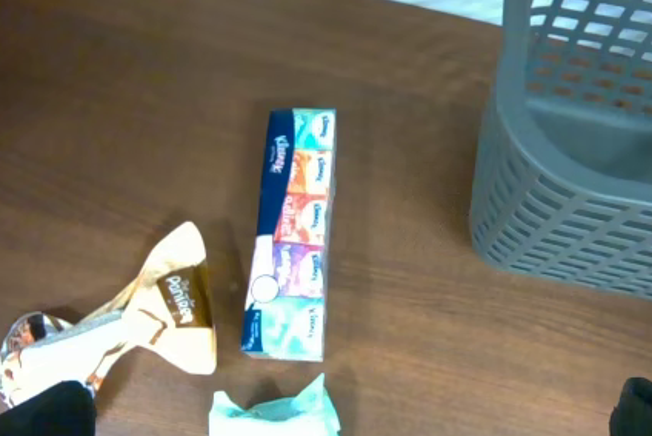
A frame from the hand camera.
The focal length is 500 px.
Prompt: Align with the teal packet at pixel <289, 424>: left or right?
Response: left

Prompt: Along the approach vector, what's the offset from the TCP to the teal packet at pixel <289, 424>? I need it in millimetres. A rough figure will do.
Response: 244 millimetres

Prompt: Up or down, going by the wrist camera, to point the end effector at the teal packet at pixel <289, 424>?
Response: down

